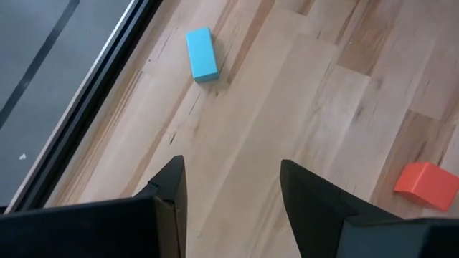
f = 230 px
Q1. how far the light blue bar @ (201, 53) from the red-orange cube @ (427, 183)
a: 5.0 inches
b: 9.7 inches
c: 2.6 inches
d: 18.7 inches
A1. b: 9.7 inches

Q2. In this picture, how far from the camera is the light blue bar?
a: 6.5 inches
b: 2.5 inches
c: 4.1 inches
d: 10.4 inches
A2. d: 10.4 inches

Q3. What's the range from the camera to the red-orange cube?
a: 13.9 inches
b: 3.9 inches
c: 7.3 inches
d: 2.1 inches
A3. c: 7.3 inches

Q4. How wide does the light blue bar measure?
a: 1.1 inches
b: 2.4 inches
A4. a: 1.1 inches

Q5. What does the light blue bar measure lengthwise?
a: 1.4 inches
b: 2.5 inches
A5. b: 2.5 inches

